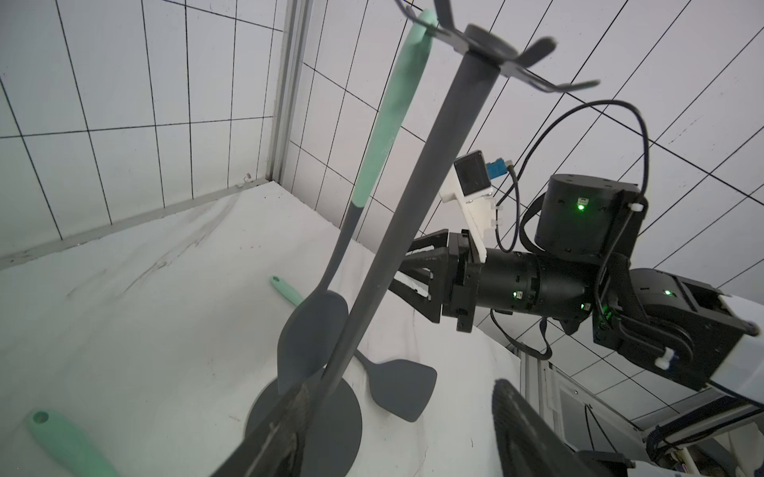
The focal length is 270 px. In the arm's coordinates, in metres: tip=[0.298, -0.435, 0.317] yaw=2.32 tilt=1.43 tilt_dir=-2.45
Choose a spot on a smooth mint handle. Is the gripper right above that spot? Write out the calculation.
Smooth mint handle: at (78, 454)
Where the gripper would land: below the picture
Error right in the picture ≈ -0.189 m
Error up in the picture ≈ 0.043 m
Picture right, in the arm's axes = (cos(yaw), sin(yaw)) = (cos(2.32), sin(2.32)) = (-0.681, 0.732)
Picture up, in the arm's axes = (-sin(yaw), cos(yaw)) = (-0.732, -0.681)
Move = error right × picture right + error up × picture up = -0.189 × (-0.681, 0.732) + 0.043 × (-0.732, -0.681) = (0.097, -0.168) m
Target = tip + move = (0.298, -0.435) + (0.097, -0.168) = (0.395, -0.603) m
Length of the move = √(0.097² + (-0.168)²) = 0.194 m
Lined up (within 0.02 m)? 0.194 ≥ 0.02, so no
